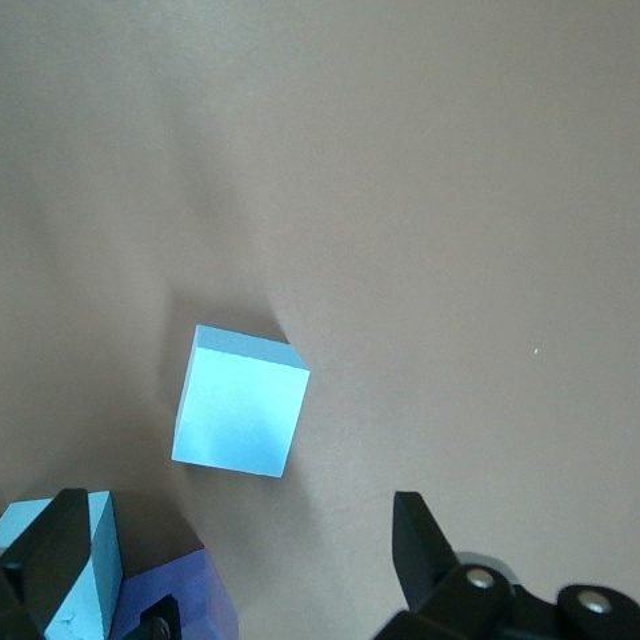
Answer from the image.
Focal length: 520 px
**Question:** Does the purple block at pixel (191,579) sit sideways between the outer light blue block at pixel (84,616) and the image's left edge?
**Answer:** no

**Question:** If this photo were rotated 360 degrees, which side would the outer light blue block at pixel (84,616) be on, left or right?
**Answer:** left

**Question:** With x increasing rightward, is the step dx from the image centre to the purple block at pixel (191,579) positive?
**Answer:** no

